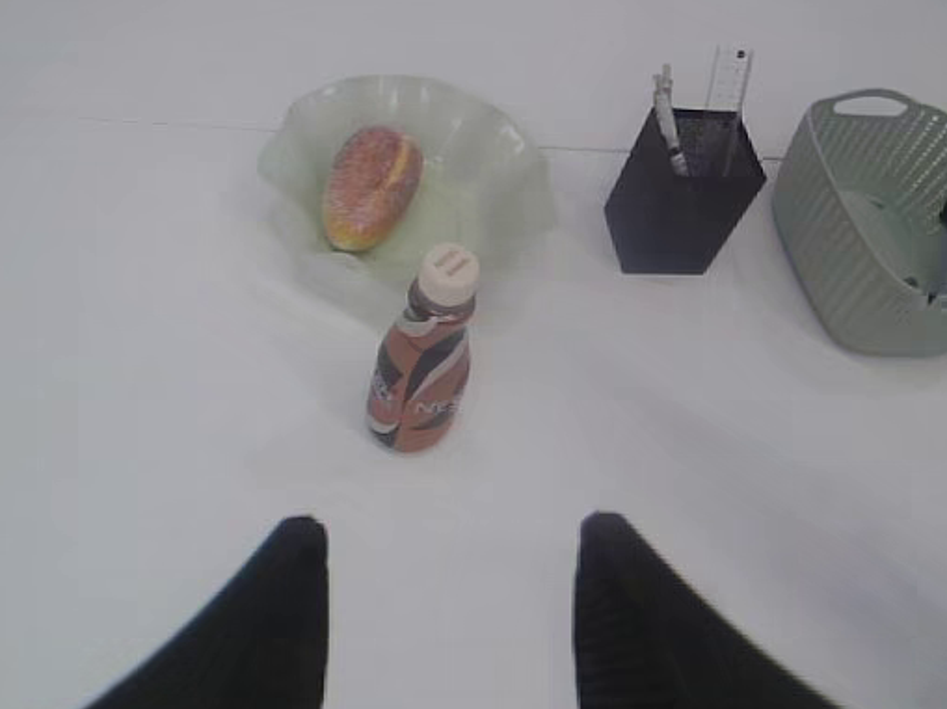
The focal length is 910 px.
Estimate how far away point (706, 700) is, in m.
0.08
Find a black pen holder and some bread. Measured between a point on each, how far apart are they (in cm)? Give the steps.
Black pen holder: pixel (668, 220), depth ≈ 67.3 cm
Bread: pixel (374, 175), depth ≈ 65.7 cm
Gap across the image ≈ 21.7 cm
Depth gap = 67.3 − 65.7 = 1.6 cm
Straight-line distance = √(gap across the image² + depth gap²) = √(21.7² + 1.6²) = 21.8 cm
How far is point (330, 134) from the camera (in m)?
0.70
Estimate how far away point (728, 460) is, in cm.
63.7
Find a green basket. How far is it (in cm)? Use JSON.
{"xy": [867, 179], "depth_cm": 81.6}
